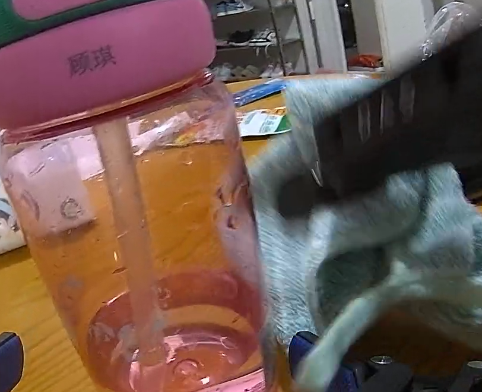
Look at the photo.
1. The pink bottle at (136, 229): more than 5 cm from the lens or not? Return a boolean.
True
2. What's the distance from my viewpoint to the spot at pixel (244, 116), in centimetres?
Maybe 63.4 cm.
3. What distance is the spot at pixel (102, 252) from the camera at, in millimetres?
Around 115 mm.
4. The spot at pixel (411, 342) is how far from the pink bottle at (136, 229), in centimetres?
approx 16.6 cm
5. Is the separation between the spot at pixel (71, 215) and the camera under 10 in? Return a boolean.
True
